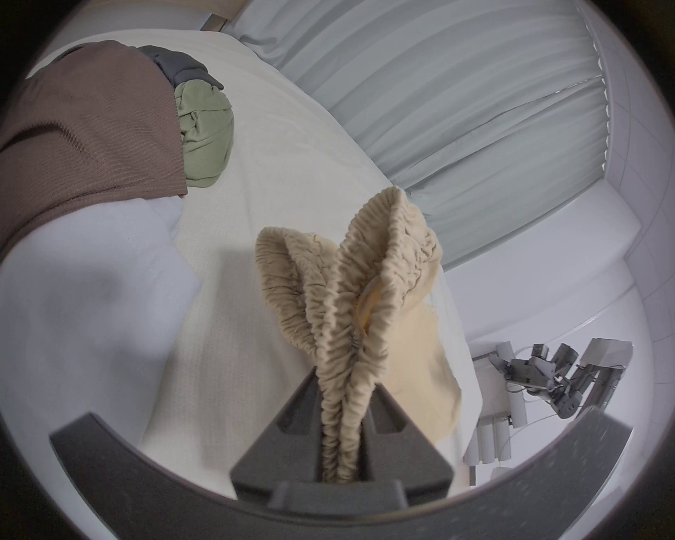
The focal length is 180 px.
the spot at [341, 219]/the spot at [259, 412] farther from lens: spot at [341, 219]
the spot at [341, 219]–the spot at [473, 278] distance (centimetres): 219
the spot at [305, 157] depth (centimetres): 30
the spot at [382, 129] distance to camera (centimetres): 90
